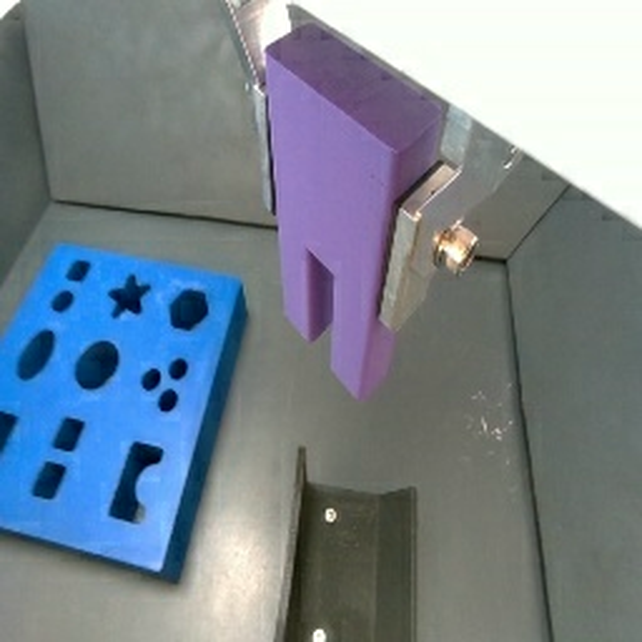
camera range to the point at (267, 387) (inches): 17.1
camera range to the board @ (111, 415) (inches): 14.4
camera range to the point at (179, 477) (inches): 13.4
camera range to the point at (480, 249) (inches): 19.6
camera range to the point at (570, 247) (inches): 17.2
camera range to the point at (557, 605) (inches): 12.9
